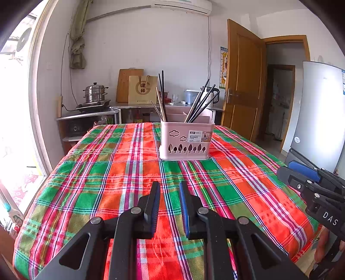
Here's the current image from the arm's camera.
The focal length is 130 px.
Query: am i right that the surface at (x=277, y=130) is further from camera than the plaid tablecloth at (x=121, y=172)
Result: yes
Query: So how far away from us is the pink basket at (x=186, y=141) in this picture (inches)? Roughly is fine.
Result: I'd say 14 inches.
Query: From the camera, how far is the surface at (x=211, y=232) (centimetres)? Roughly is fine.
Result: 6 centimetres from the camera.
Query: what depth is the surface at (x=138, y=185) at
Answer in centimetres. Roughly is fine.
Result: It's about 27 centimetres away.
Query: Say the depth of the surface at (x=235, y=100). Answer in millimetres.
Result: The surface at (x=235, y=100) sits about 1373 millimetres away.
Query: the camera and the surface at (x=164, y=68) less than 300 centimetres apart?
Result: yes
